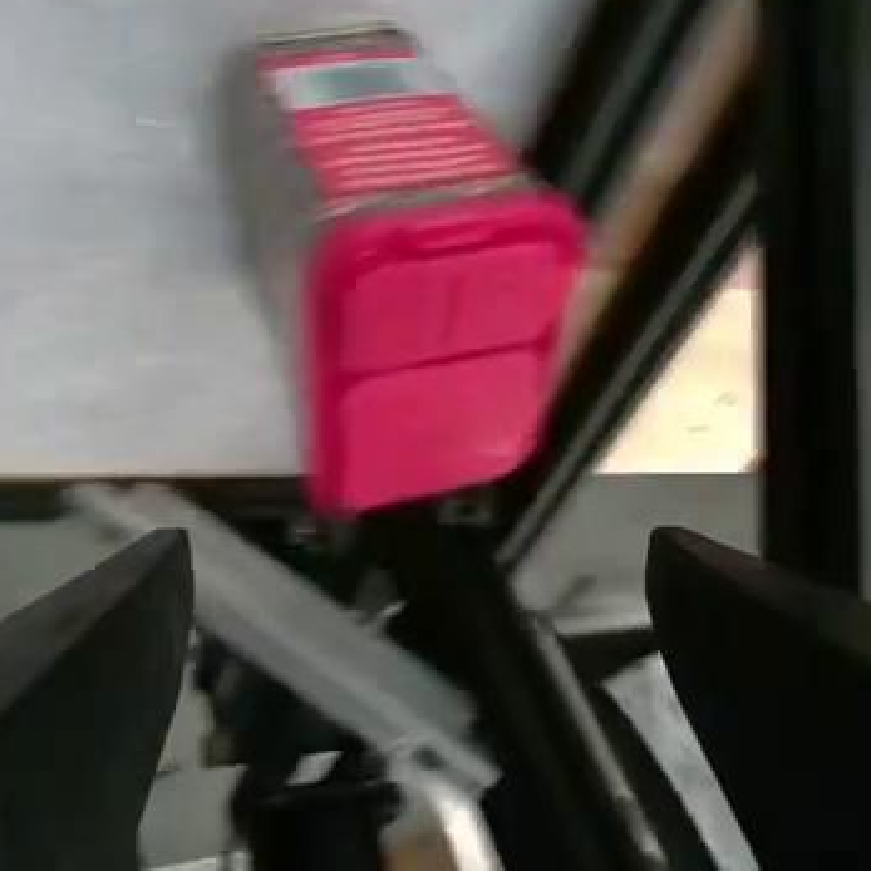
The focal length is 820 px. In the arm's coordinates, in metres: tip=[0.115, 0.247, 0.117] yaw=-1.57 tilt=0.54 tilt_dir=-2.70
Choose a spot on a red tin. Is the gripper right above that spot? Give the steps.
Red tin: pixel (400, 247)
Where the gripper would land: (343, 333)
Error right in the picture ≈ 0.011 m
Error up in the picture ≈ 0.014 m
Picture right, in the arm's axes = (cos(yaw), sin(yaw)) = (cos(-1.57), sin(-1.57)) = (0.001, -1.000)
Picture up, in the arm's axes = (-sin(yaw), cos(yaw)) = (1.000, 0.001)
Move = error right × picture right + error up × picture up = 0.011 × (0.001, -1.000) + 0.014 × (1.000, 0.001) = (0.014, -0.011) m
Goal = tip + move = (0.115, 0.247) + (0.014, -0.011) = (0.129, 0.236) m
Length of the move = √(0.014² + (-0.011)²) = 0.018 m
Lined up (within 0.02 m)? 0.018 < 0.02, so yes
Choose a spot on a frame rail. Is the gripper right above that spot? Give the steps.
Frame rail: pixel (839, 267)
Where the gripper would land: (343, 333)
Error right in the picture ≈ 0.094 m
Error up in the picture ≈ 0.000 m
Picture right, in the arm's axes = (cos(yaw), sin(yaw)) = (cos(-1.57), sin(-1.57)) = (0.001, -1.000)
Picture up, in the arm's axes = (-sin(yaw), cos(yaw)) = (1.000, 0.001)
Move = error right × picture right + error up × picture up = 0.094 × (0.001, -1.000) + 0.000 × (1.000, 0.001) = (0.000, -0.094) m
Goal = tip + move = (0.115, 0.247) + (0.000, -0.094) = (0.115, 0.153) m
Length of the move = √(0.000² + (-0.094)²) = 0.094 m
Lined up (within 0.02 m)? 0.094 ≥ 0.02, so no
